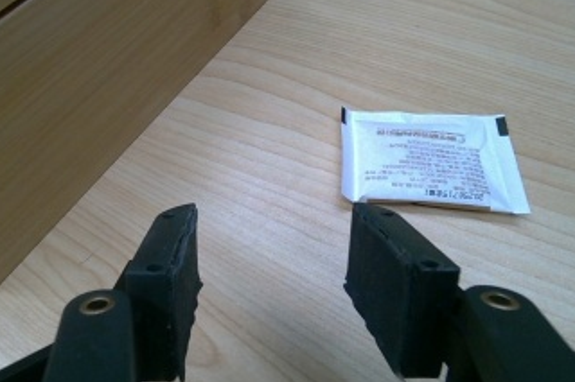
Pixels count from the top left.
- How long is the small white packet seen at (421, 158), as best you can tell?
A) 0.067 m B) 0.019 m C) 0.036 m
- A
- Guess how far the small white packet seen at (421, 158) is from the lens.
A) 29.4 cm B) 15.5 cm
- B
